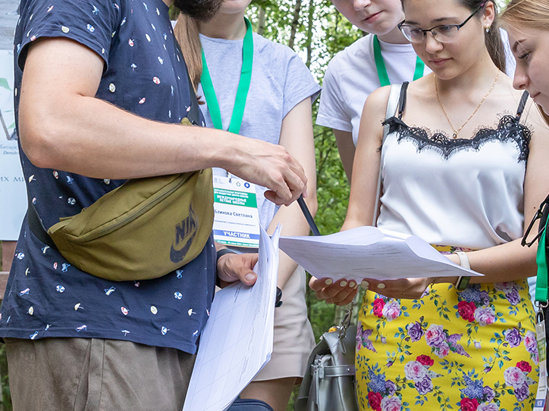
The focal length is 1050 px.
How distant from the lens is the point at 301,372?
3482 millimetres

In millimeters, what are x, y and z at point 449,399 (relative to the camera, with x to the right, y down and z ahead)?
(471, 523, 2816)

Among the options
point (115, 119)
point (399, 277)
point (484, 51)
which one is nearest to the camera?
point (115, 119)

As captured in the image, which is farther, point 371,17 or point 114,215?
point 371,17

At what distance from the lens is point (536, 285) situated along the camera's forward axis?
7.20ft

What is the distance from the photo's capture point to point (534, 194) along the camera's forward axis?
9.43ft

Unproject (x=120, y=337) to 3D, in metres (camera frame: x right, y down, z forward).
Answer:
(-0.28, 0.25, 2.04)

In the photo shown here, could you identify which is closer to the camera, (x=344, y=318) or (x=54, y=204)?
(x=54, y=204)

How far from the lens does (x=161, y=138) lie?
6.48 ft

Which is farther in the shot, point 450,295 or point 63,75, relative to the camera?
point 450,295

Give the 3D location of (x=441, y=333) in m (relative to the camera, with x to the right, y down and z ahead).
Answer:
(0.46, 0.35, 2.85)

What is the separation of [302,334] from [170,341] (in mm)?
1494

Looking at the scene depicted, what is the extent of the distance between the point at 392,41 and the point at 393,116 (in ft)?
1.92

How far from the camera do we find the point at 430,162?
2947mm

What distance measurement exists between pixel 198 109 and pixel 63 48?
1.67 feet

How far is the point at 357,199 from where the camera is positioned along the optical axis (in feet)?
10.4

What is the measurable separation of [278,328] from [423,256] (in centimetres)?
128

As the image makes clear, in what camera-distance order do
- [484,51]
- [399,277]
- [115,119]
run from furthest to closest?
[484,51] > [399,277] > [115,119]

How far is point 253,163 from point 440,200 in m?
1.03

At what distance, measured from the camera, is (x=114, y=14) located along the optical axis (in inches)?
82.0

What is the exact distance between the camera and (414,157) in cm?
297

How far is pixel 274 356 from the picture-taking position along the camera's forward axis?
11.3 feet

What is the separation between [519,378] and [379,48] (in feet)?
4.38
